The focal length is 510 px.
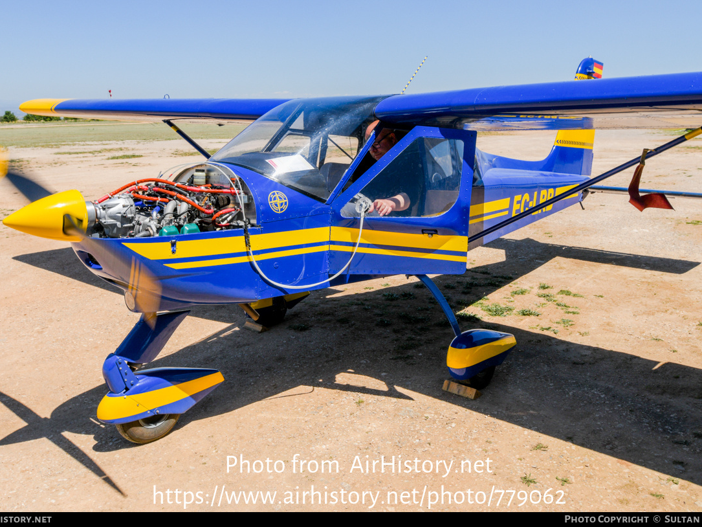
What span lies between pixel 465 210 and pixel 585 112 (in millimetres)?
1452

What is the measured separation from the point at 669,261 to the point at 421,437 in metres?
6.88

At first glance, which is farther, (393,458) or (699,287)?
(699,287)

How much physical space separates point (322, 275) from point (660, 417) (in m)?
3.25

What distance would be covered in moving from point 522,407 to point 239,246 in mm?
2950

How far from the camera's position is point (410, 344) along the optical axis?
618 cm

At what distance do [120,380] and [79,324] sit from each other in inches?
124

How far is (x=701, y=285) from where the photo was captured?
759cm

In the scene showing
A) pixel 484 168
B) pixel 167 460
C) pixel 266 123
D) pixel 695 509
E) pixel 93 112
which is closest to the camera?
pixel 695 509

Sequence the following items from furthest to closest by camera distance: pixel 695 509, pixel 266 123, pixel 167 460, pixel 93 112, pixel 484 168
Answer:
1. pixel 93 112
2. pixel 484 168
3. pixel 266 123
4. pixel 167 460
5. pixel 695 509

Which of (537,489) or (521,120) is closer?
(537,489)

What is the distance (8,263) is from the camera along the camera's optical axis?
9.72 meters

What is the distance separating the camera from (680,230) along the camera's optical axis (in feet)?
35.8

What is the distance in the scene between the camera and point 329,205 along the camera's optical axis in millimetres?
4707

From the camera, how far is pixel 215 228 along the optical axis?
4203 millimetres

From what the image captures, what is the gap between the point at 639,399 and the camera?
4.77m

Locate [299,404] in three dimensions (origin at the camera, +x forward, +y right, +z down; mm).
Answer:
(4872, -490, 1341)

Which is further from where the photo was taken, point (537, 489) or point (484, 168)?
point (484, 168)

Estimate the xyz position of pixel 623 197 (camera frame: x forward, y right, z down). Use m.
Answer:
(15.70, 8.41, -2.05)

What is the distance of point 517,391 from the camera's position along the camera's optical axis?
16.5 feet

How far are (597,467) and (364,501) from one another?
179 cm

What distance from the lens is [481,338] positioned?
5.18 meters

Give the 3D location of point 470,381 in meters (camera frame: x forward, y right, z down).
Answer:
(5.02, 1.18, 1.15)
